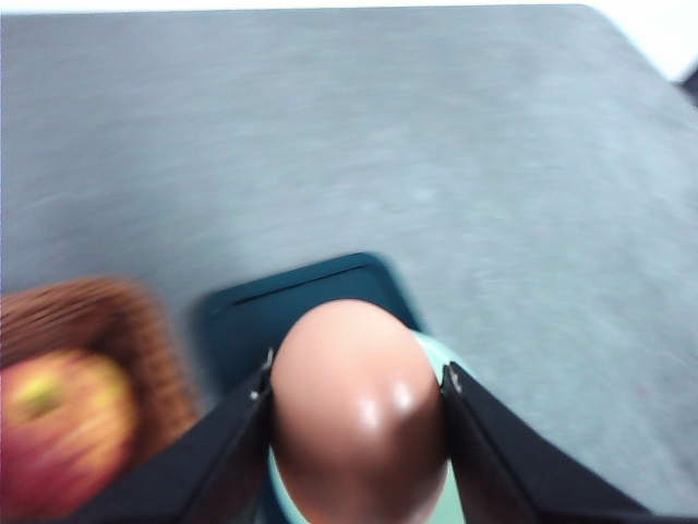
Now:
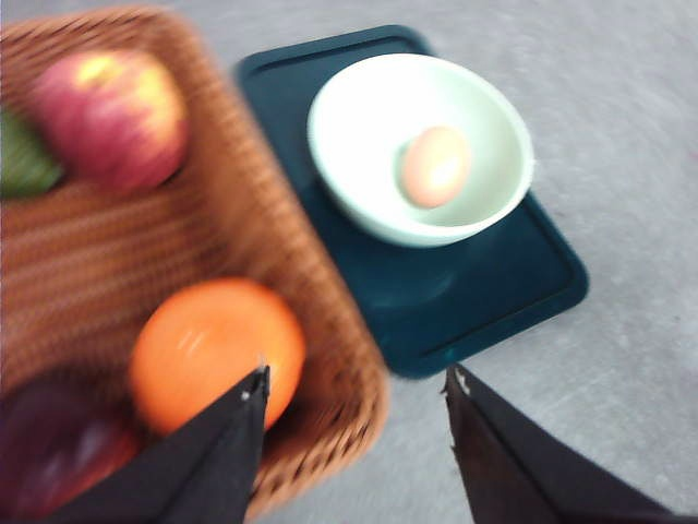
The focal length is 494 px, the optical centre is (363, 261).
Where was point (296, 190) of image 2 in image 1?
hidden
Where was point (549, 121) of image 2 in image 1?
[507, 356]
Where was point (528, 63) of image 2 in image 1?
[487, 288]
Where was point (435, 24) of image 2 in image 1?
[400, 245]
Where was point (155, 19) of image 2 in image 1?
[110, 299]
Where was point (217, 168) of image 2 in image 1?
hidden
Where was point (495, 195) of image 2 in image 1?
hidden
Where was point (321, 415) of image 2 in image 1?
out of view
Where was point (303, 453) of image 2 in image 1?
out of view
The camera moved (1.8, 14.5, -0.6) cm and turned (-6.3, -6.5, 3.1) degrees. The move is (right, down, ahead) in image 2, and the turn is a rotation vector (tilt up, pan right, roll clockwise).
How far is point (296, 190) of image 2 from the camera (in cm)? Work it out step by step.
Match in image 1: hidden, so can't triangulate
Estimated depth ≈ 34.4 cm
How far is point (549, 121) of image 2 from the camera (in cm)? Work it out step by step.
Match in image 1: (507, 356)
Lens distortion: small
Without the rotation = (507, 356) rotated by (6.3, 6.5, -3.1) degrees = (571, 294)
Parallax in y = 294 - 121 = 173 px
Pixels from centre = 294 - 261 = 33 px
Depth = (focal length · move down - pixels from centre · move ahead) / parallax = (494 · 14.5 - 33 · (-0.6)) / 173 = (7163 - (-19.8)) / 173 = 7182.8 / 173 = 41.5 cm
